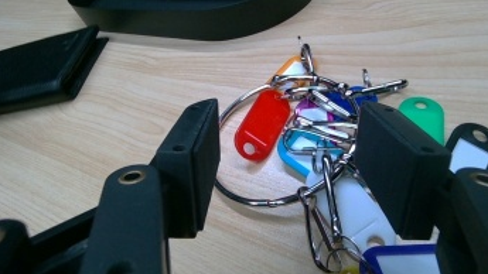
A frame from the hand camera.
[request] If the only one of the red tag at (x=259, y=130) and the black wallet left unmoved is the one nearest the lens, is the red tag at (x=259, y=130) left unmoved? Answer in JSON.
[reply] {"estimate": "yes"}
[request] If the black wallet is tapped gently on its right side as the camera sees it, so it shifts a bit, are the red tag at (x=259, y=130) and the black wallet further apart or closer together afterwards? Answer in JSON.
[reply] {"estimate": "further apart"}
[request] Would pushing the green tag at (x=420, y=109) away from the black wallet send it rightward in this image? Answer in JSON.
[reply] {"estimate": "yes"}
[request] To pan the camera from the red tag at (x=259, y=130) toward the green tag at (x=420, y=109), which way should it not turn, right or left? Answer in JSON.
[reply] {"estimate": "left"}
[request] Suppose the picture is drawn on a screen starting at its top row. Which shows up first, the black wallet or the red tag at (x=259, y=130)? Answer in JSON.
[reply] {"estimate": "the black wallet"}
